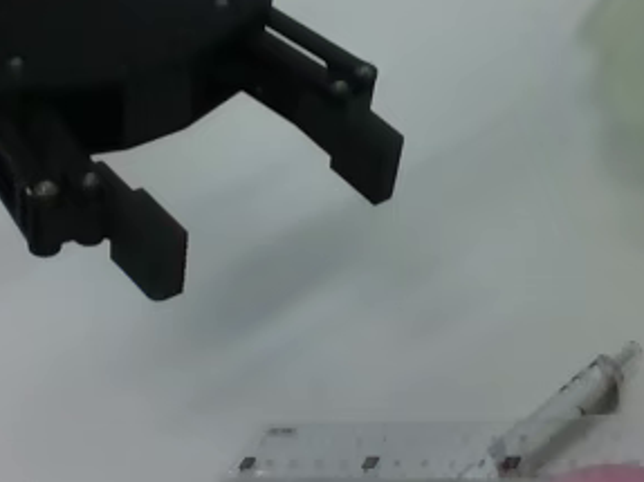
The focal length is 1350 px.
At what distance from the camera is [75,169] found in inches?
12.91

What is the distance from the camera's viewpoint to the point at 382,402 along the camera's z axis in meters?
0.455

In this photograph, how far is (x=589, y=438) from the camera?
0.407 meters

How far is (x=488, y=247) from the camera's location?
505 mm

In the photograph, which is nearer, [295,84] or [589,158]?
[295,84]

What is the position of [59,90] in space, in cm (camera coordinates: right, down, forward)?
(-6.4, -3.7, 33.7)

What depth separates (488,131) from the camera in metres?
0.572

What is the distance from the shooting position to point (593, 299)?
0.459 m

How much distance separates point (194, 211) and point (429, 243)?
0.130m

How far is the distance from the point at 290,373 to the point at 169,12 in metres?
0.168

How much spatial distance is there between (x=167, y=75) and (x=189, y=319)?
0.199 meters

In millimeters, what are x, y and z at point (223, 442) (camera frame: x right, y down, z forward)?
(-33, 69, 467)

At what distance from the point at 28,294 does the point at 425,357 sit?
207mm

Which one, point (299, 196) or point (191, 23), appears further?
point (299, 196)

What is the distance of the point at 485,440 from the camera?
42.2 centimetres

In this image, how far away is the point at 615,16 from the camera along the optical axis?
1.655ft

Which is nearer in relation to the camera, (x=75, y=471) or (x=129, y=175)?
(x=75, y=471)
